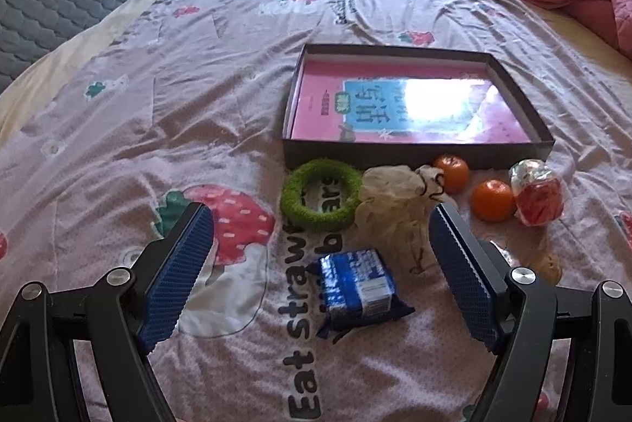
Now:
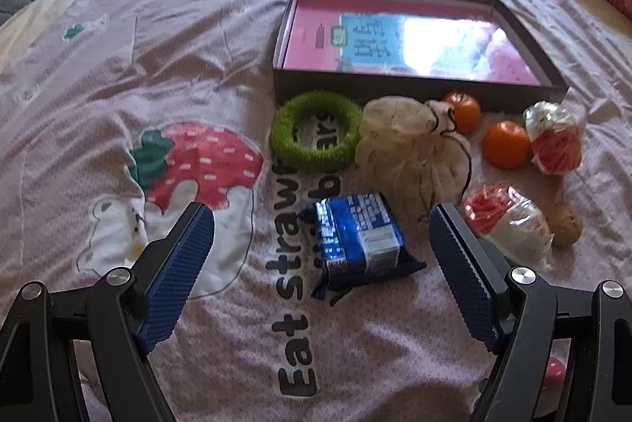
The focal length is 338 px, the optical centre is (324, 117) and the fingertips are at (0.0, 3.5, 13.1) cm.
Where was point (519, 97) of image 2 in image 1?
[508, 154]
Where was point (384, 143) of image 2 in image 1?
[379, 207]
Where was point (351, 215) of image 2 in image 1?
[351, 268]
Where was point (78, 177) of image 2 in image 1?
[108, 230]
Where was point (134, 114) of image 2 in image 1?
[159, 176]
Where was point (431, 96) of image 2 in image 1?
[423, 161]
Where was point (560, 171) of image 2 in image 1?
[542, 222]
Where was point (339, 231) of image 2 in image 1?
[340, 282]
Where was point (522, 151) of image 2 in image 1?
[506, 206]
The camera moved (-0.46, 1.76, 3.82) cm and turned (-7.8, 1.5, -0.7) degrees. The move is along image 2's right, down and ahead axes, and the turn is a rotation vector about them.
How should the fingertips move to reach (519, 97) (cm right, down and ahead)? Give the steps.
Match in image 1: (508, 154)
Lens distortion: too large to triangulate
Estimated depth ≈ 29.1 cm
Right of the camera ≈ 19.1 cm
Down from the camera ≈ -1.9 cm
From the fingertips = (right, down, depth) - fingertips = (19.1, -1.9, 29.1) - (0.0, 3.5, 13.1) = (19.1, -5.4, 16.0) cm
Would the fingertips close on that exact spot? no
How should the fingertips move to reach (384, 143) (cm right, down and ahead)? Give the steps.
Match in image 1: (379, 207)
Lens distortion: too large to triangulate
Estimated depth ≈ 21.9 cm
Right of the camera = (x - centre x) · depth / focal length = (384 - 324) · 21.9 / 338 = 3.9 cm
Down from the camera = (y - centre y) · depth / focal length = (143 - 117) · 21.9 / 338 = 1.7 cm
From the fingertips = (right, down, depth) - fingertips = (3.9, 1.7, 21.9) - (0.0, 3.5, 13.1) = (3.9, -1.8, 8.8) cm
Would the fingertips close on that exact spot? no
